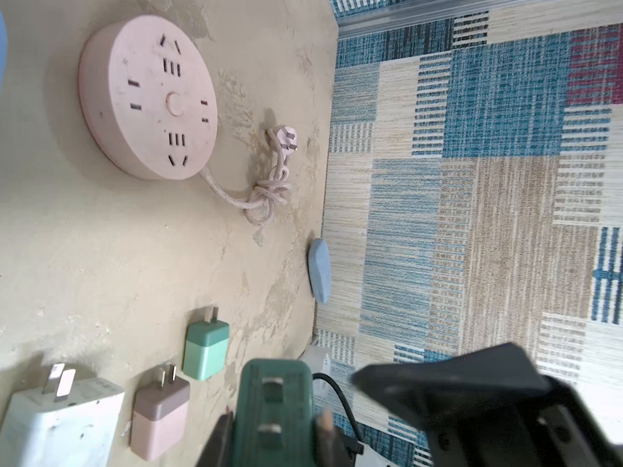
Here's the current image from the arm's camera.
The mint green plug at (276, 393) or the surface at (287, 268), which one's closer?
The mint green plug at (276, 393)
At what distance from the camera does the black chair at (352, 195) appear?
Black chair not visible
